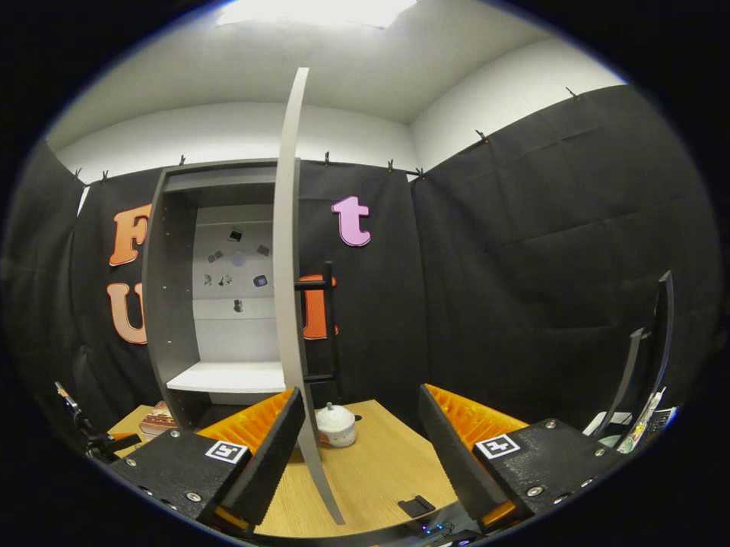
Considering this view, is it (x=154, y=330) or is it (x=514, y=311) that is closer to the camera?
(x=154, y=330)

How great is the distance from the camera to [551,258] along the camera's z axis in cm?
67.0

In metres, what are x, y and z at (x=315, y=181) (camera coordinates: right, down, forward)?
(-0.266, -0.566, 1.212)

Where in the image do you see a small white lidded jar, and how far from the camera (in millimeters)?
[334,424], 616 millimeters

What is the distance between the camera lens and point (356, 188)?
4.238 feet

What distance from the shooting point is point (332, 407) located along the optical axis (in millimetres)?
671

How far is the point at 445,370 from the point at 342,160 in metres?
1.936

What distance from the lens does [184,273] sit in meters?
0.649

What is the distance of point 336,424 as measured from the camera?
61.8 centimetres

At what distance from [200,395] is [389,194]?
1.455 m

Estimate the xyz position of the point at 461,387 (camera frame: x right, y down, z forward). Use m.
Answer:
(0.473, 0.619, 0.980)

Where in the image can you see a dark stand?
[644, 357]

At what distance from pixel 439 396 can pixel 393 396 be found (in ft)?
3.986

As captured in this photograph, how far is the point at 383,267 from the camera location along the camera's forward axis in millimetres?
1256

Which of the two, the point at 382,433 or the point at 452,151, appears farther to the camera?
the point at 452,151

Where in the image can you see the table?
[379, 471]

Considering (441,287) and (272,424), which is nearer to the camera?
(272,424)

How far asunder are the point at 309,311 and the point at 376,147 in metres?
1.885

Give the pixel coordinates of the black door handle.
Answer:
[328, 319]

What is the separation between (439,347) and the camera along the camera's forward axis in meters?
1.179

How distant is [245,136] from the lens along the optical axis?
1.509 meters
